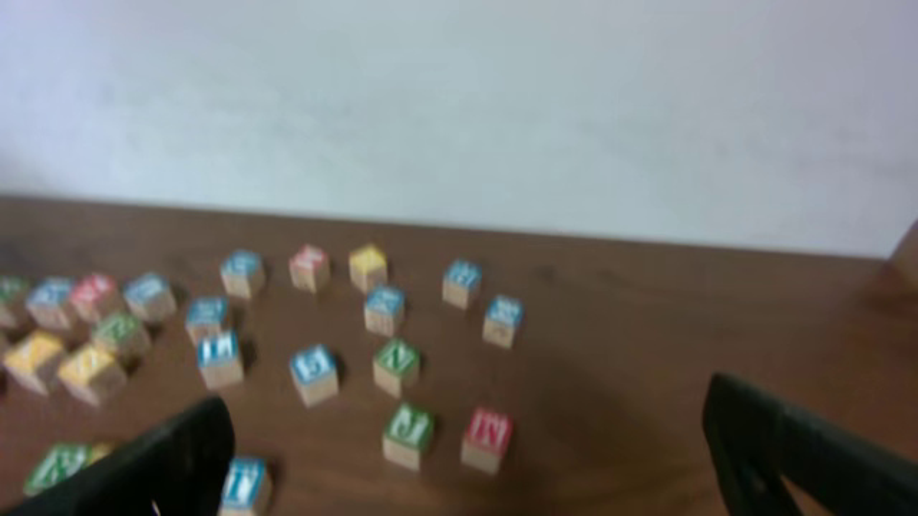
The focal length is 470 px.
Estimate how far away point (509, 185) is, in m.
0.576
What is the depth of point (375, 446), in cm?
37.3
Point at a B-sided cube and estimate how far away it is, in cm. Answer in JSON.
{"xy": [409, 429], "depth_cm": 35.4}
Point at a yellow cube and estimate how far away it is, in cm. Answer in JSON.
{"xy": [367, 258], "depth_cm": 50.4}
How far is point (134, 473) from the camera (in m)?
0.066
